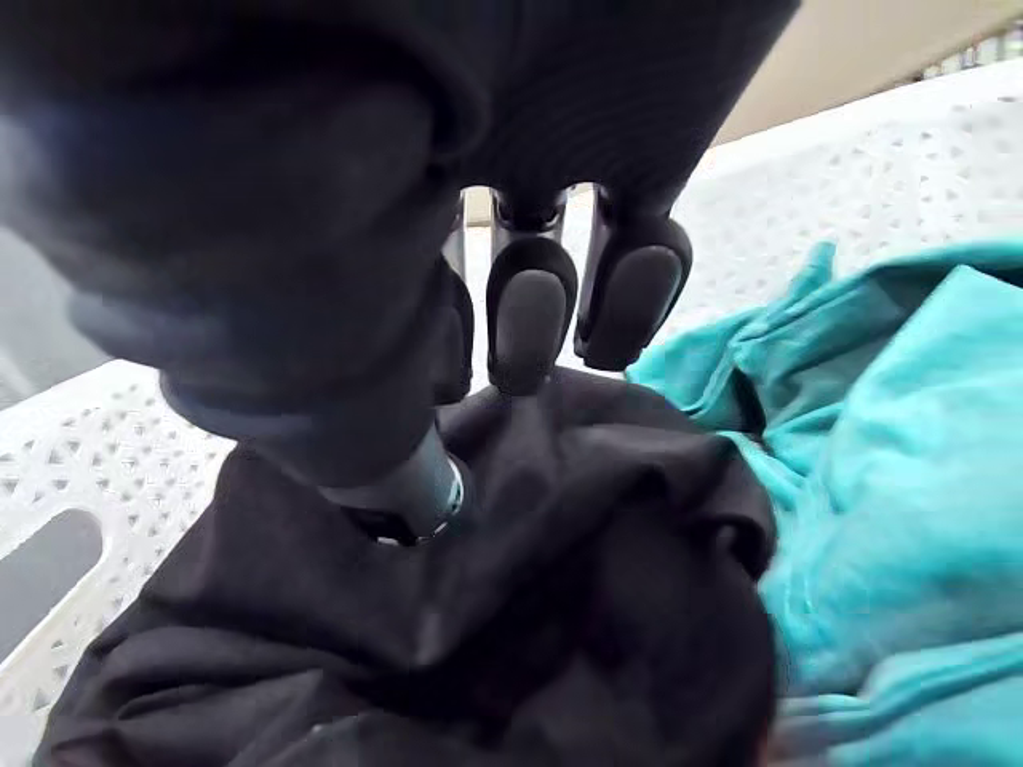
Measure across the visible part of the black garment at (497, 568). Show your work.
Actual size ≈ 15.3 cm
Edge pixels: (160, 568), (763, 568)
Size in pixels = 763 − 160 = 603 px
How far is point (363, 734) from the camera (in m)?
0.083
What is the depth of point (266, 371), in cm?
5.4
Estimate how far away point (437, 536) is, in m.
0.109
